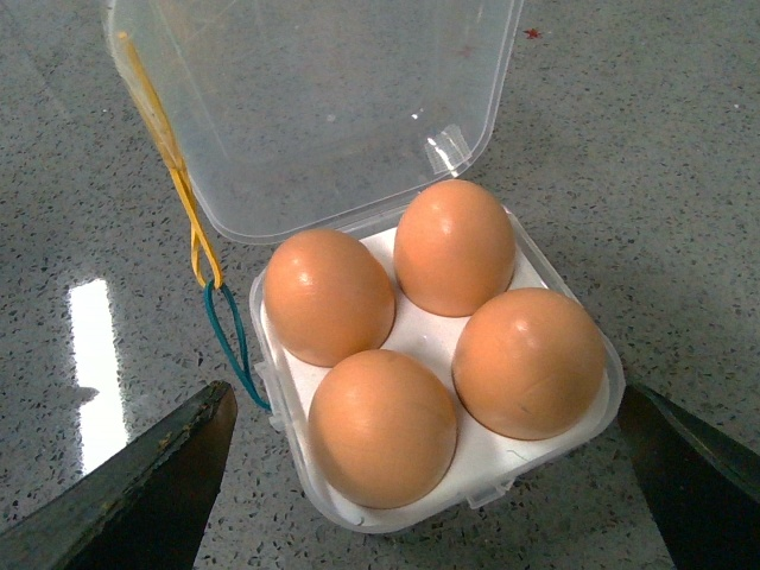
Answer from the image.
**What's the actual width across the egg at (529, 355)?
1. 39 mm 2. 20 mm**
1. 39 mm

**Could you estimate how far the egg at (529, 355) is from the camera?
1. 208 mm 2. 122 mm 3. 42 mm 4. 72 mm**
2. 122 mm

